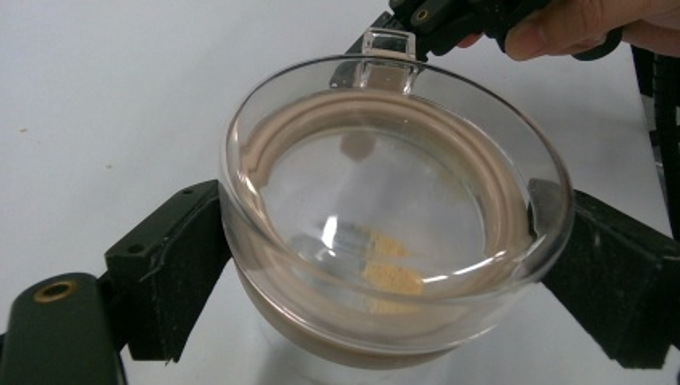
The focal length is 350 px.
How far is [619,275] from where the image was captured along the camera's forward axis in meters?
0.07

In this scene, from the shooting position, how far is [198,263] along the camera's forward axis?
3.11 inches

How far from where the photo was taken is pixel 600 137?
9.50 inches

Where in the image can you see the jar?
[396, 241]

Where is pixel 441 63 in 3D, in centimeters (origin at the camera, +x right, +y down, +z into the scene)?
(8.0, -10.0, 26.9)

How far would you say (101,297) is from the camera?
61mm

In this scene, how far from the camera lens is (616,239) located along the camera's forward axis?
0.233 feet

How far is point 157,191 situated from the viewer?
187 millimetres

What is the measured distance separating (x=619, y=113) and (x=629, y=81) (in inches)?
1.80

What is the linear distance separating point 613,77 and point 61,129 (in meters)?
0.40

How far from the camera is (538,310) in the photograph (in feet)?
0.56

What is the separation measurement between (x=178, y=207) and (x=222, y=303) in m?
0.10

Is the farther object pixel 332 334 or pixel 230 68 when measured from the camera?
pixel 230 68

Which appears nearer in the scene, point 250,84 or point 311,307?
point 311,307

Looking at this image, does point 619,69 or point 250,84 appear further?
point 619,69

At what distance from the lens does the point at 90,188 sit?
184 millimetres

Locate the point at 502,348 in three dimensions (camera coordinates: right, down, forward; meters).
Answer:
(0.077, 0.073, 0.161)

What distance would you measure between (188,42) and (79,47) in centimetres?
7.3
